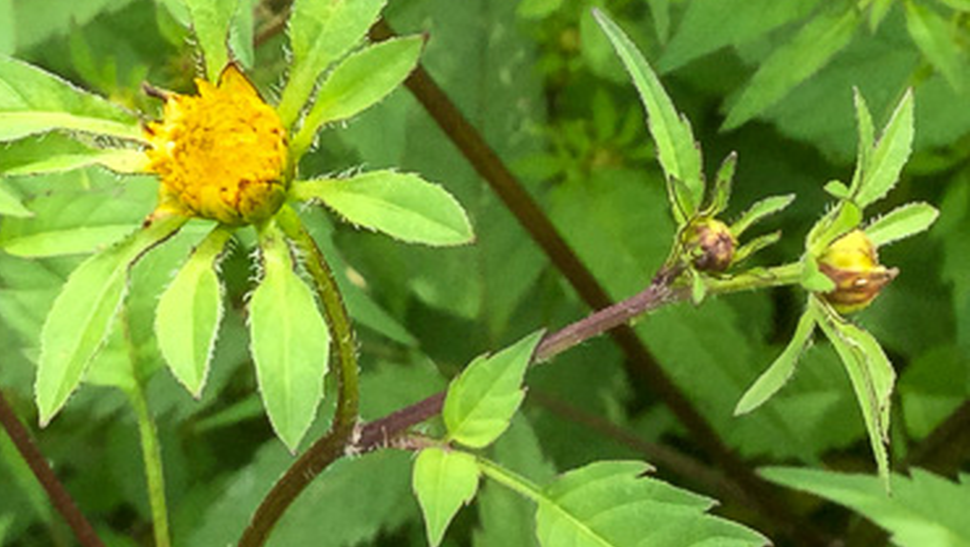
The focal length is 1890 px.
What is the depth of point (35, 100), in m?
0.155
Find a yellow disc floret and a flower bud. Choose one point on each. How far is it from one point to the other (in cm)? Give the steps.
Yellow disc floret: pixel (218, 153), depth ≈ 15.4 cm
Flower bud: pixel (853, 273), depth ≈ 15.6 cm
Offset in the image plane ≈ 5.3 cm
Depth offset = 15.6 − 15.4 = 0.2 cm
Straight-line distance = √(offset in the image plane² + depth offset²) = √(5.3² + 0.2²) = 5.3 cm
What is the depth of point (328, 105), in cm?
16.0
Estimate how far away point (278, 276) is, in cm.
15.2
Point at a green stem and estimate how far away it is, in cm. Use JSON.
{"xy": [286, 480], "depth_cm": 17.0}
